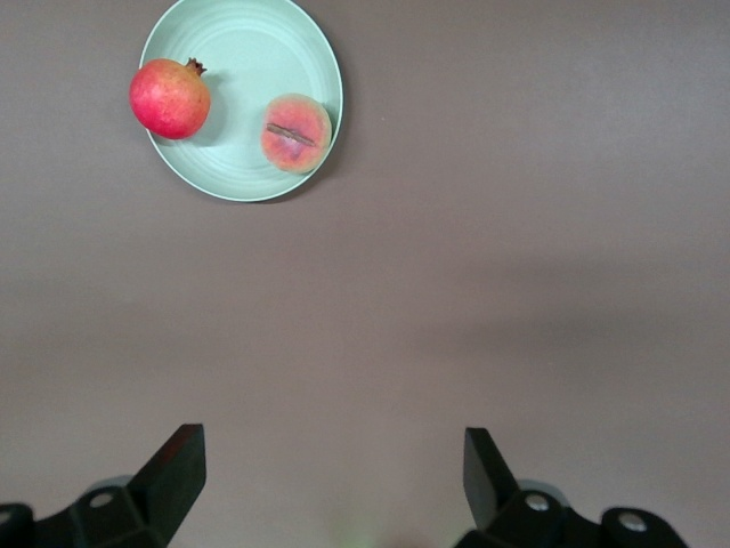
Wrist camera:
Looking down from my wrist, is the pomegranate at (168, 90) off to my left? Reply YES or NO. YES
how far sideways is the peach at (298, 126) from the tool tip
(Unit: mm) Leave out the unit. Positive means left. 58
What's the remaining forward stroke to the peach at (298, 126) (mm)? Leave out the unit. 314
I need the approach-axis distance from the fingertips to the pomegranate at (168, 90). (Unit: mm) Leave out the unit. 299
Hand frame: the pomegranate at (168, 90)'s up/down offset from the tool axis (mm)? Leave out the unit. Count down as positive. -210
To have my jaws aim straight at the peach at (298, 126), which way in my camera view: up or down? up
